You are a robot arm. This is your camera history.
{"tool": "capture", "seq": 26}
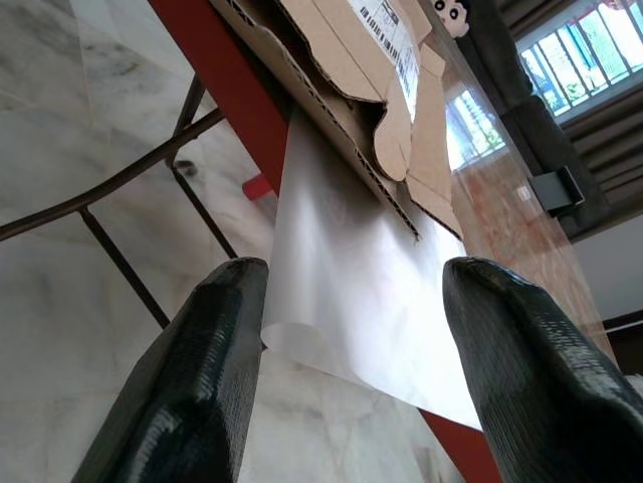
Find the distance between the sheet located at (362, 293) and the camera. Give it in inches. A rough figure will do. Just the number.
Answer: 5
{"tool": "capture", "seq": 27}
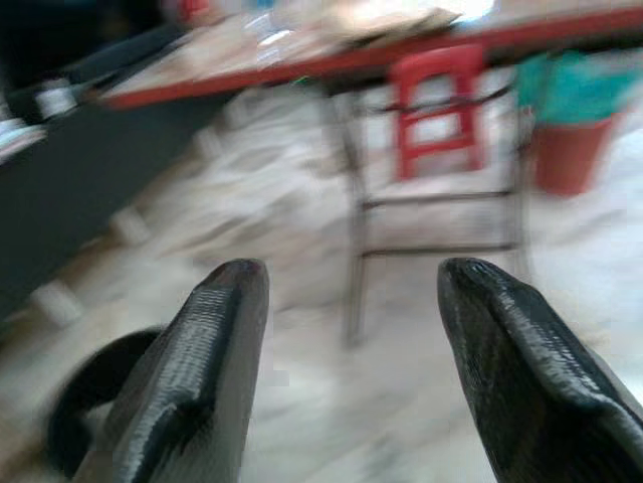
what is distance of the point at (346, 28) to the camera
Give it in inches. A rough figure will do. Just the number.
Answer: 18
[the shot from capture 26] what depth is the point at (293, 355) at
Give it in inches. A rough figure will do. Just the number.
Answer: 4
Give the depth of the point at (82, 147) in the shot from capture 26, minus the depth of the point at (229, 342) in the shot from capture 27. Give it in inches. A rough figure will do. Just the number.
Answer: 32
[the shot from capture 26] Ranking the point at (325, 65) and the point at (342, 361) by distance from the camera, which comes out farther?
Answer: point at (325, 65)
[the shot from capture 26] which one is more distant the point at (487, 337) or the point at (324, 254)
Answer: point at (324, 254)
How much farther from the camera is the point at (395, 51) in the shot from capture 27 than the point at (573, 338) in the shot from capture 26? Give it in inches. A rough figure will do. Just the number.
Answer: 15
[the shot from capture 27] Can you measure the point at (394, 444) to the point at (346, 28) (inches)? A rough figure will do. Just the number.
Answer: 29
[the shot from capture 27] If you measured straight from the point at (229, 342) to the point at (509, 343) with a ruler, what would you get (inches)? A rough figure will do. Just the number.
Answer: 2
